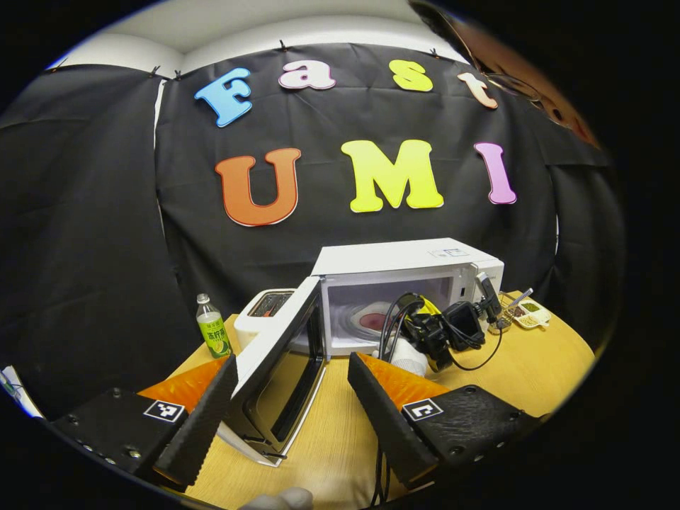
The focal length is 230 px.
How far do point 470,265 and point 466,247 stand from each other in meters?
0.14

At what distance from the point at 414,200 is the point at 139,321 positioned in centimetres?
106.7

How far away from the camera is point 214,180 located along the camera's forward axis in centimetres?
65.8

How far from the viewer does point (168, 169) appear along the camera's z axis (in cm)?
60.7

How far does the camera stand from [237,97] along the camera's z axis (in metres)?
0.61

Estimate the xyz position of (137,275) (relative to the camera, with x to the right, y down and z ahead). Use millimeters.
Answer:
(-660, 76, 522)

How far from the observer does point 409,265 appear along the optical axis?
40.0cm

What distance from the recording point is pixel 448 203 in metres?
0.74

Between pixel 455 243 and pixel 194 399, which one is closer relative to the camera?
pixel 194 399

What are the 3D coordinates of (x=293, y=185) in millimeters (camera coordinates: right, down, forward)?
(-145, -258, 700)

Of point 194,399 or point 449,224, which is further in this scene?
point 449,224

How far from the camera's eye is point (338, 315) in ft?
1.89

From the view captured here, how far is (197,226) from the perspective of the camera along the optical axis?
25.97 inches

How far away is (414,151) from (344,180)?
0.30m

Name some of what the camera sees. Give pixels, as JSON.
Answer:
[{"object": "pale wooden worktop", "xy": [336, 438]}]

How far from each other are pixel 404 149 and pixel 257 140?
51.7 centimetres

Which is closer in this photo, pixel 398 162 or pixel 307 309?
pixel 307 309

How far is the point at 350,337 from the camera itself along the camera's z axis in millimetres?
486
